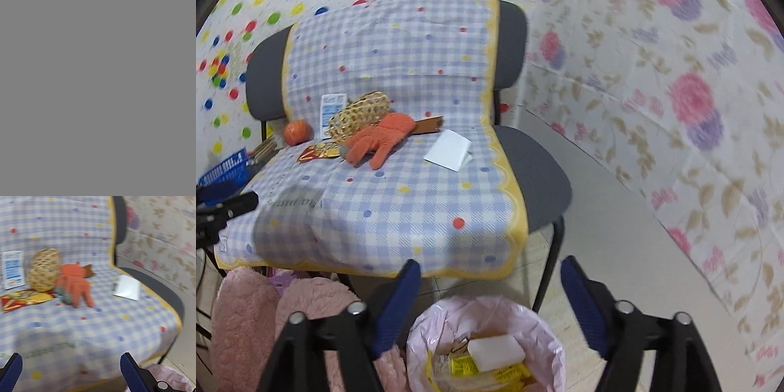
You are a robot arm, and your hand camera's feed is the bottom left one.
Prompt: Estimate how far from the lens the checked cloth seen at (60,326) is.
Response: 25.6 centimeters.

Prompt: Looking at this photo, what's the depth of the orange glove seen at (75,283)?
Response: 32.5 centimeters.

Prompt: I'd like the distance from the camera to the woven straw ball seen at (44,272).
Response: 30.4 centimeters.

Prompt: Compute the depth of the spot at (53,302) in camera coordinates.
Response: 31.6 centimeters.

